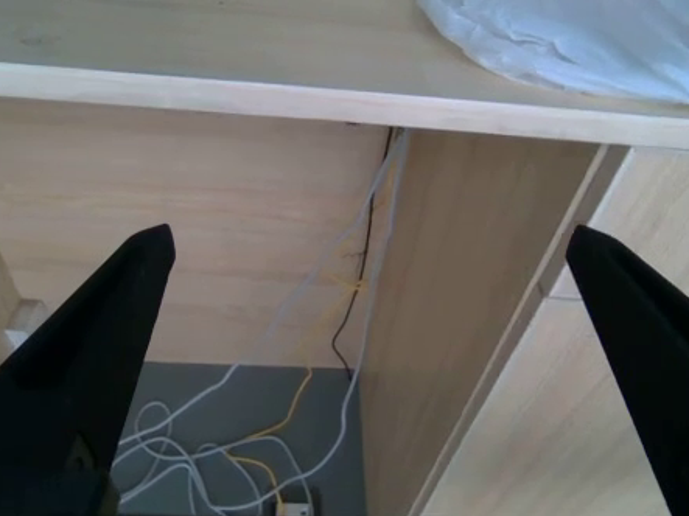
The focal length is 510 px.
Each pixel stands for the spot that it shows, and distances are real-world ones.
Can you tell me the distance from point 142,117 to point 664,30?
0.727m

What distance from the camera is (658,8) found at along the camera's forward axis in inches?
10.28

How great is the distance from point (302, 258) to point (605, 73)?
2.472ft

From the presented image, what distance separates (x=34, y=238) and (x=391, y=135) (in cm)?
67.4

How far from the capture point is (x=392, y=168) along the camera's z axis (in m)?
0.858

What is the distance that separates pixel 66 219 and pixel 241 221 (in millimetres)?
314

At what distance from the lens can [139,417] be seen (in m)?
1.125

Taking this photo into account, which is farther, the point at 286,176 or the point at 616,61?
the point at 286,176

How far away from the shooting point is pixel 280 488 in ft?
3.406

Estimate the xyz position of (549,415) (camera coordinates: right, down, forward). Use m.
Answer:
(0.207, 0.159, 0.511)

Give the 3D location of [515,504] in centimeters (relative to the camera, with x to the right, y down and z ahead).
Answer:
(22.1, 31.8, 65.5)

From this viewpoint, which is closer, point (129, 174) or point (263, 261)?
point (129, 174)

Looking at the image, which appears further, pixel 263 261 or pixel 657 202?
pixel 263 261

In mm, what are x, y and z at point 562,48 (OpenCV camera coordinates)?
(131, -125, 304)

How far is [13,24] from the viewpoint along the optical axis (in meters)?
0.293

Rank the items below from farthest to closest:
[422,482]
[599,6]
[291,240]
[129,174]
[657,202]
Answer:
[291,240] → [129,174] → [422,482] → [657,202] → [599,6]

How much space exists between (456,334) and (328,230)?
0.434 m

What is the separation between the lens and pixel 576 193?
35.4 centimetres

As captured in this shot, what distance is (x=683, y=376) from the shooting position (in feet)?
0.292

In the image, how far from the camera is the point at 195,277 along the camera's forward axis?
1.026 metres

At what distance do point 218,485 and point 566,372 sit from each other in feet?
2.705

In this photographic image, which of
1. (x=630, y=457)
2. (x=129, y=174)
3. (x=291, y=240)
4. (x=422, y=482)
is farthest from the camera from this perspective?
(x=291, y=240)

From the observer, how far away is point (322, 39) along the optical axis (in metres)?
0.321
